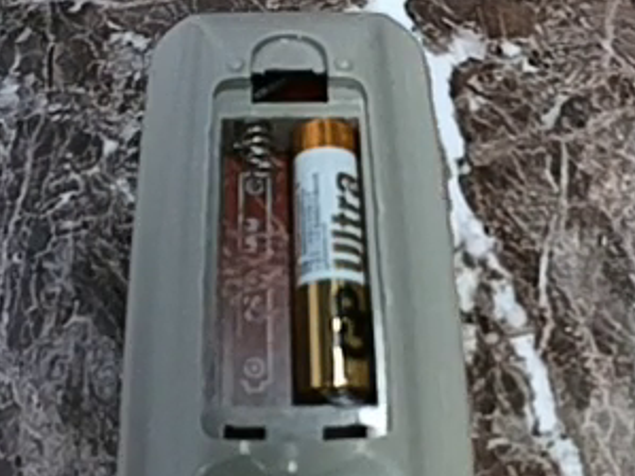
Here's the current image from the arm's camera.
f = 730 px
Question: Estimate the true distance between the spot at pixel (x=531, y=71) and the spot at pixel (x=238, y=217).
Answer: Roughly 11.6 centimetres.

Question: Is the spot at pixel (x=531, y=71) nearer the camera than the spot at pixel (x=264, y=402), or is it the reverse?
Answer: The spot at pixel (x=264, y=402).

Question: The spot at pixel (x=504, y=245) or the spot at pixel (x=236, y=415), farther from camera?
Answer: The spot at pixel (x=504, y=245).

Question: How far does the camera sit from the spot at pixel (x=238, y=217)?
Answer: Roughly 10.6 centimetres.

